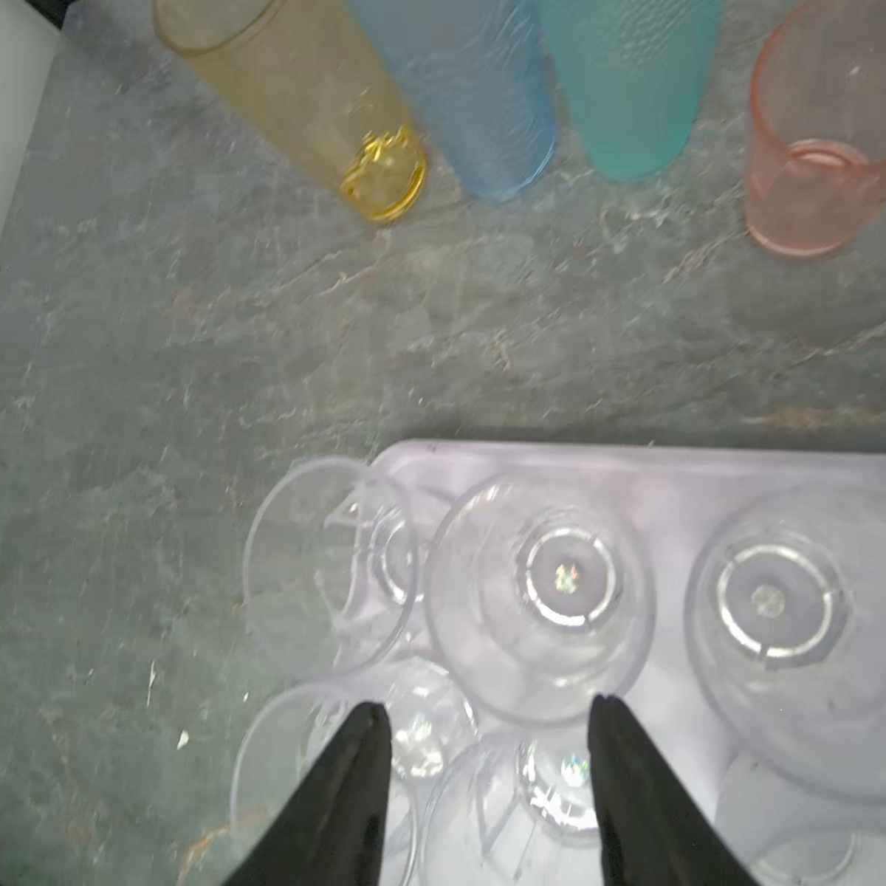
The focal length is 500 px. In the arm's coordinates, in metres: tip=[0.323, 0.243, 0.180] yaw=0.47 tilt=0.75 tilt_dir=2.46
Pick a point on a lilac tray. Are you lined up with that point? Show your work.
Lilac tray: pixel (713, 467)
Going straight down, the gripper lands at: (599, 613)
Error right in the picture ~ 0.059 m
Error up in the picture ~ 0.067 m
Picture right, in the arm's axes = (cos(yaw), sin(yaw)) = (cos(0.47), sin(0.47)) = (0.892, 0.453)
Picture up, in the arm's axes = (-sin(yaw), cos(yaw)) = (-0.453, 0.892)
Move = error right * picture right + error up * picture up = 0.059 * (0.892, 0.453) + 0.067 * (-0.453, 0.892) = (0.022, 0.086) m
New position = tip + move = (0.323, 0.243) + (0.022, 0.086) = (0.345, 0.329) m
Distance to move = sqrt(0.022**2 + 0.086**2) = 0.089 m
Lined up (within 0.02 m)? 0.089 >= 0.02, so no
